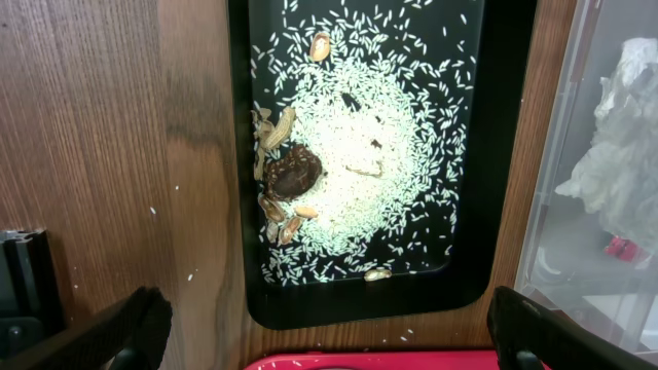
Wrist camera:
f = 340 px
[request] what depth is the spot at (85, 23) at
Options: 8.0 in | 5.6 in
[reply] 8.0 in
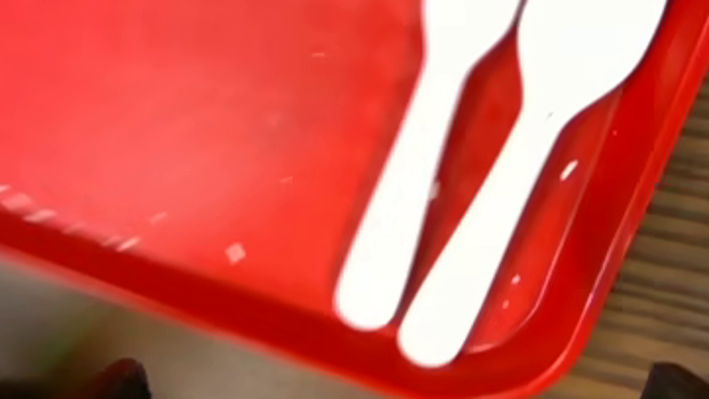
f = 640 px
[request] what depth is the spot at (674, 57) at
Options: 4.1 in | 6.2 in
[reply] 6.2 in
